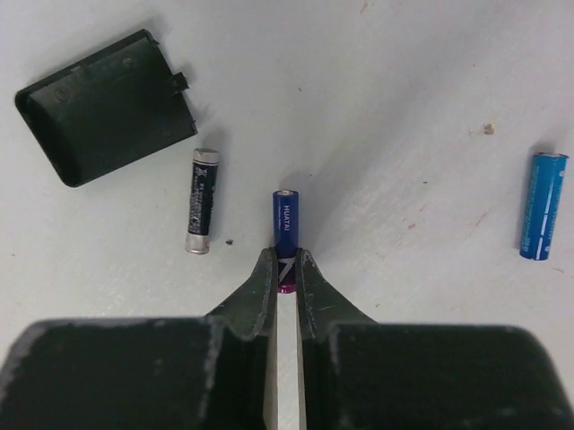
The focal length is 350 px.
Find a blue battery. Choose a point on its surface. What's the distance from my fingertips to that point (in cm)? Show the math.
Where the fingertips would meet: pixel (287, 256), depth ≈ 14.9 cm
Blue battery: pixel (549, 166), depth ≈ 13.1 cm
Ahead = object depth − fingertip depth = 13.1 − 14.9 = -1.8 cm
Right of the fingertips ≈ 9.9 cm
Down from the fingertips ≈ -3.6 cm
Straight-line distance = √(ahead² + right² + down²) = √((-1.8)² + 9.9² + (-3.6)²) = 10.7 cm
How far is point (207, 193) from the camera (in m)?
0.137
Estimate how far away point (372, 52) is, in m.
0.126
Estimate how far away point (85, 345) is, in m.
0.033
